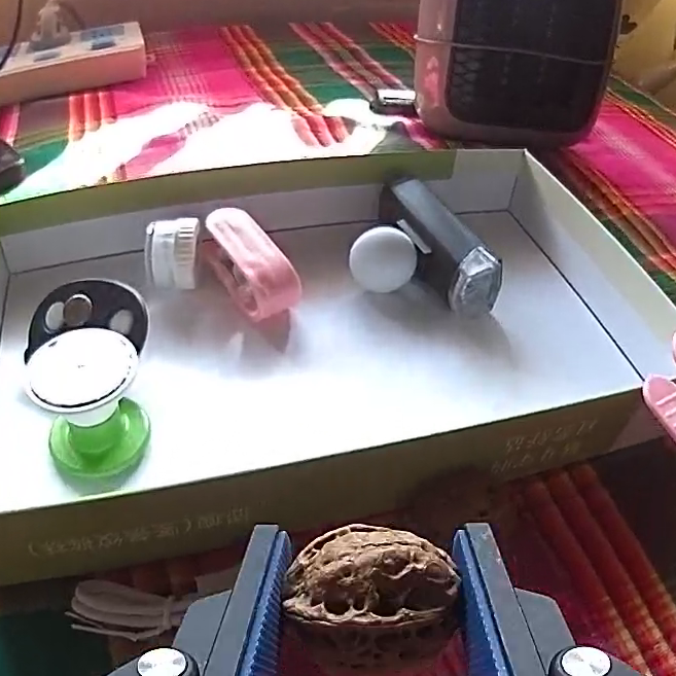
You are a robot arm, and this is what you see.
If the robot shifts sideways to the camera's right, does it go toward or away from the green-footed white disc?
away from
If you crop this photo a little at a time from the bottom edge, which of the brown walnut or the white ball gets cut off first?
the brown walnut
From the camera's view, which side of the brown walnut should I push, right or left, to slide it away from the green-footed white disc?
left
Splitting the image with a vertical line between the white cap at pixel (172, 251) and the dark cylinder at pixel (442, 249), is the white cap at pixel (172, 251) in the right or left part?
left
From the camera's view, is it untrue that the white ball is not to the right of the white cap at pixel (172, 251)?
yes
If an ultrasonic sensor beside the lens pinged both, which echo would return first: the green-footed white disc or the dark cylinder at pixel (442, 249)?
the green-footed white disc
